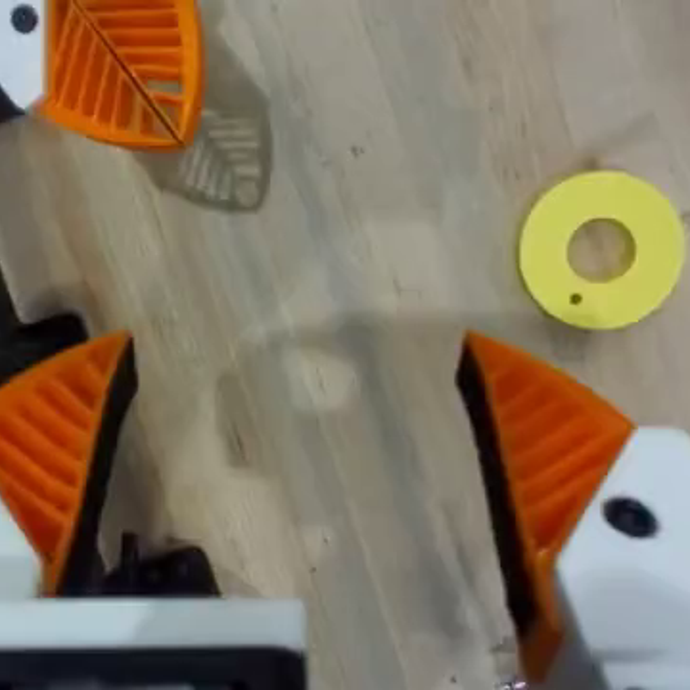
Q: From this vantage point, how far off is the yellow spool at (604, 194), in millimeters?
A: roughly 393 millimeters
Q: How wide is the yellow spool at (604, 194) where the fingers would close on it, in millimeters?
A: roughly 88 millimeters
